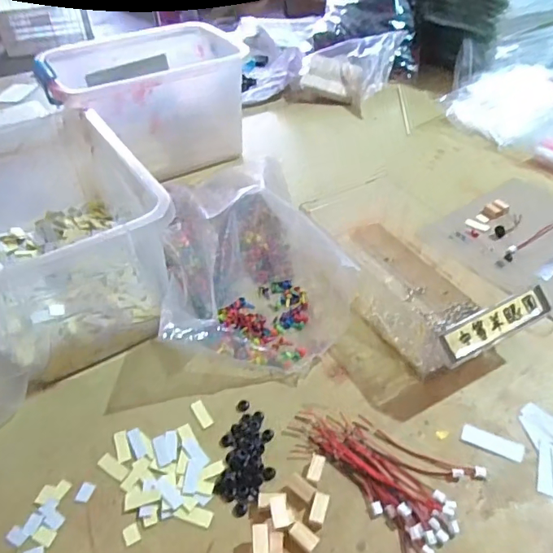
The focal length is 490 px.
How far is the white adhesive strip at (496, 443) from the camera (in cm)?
39.6
